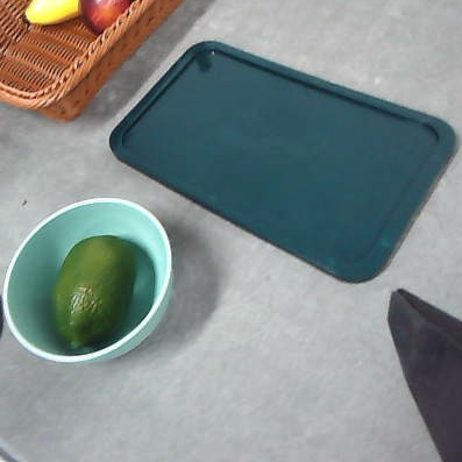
Query: Which way, up or down in the image, would the avocado have to slide to end up at the dark tray at pixel (285, 153)?
Result: up
Query: in this photo, which way does the dark tray at pixel (285, 153) have to slide to end up at the pale teal bowl at pixel (29, 254): right or left?
Result: left
Query: In terms of the image's left and right, which way does the dark tray at pixel (285, 153) go to reach the avocado?
Result: left
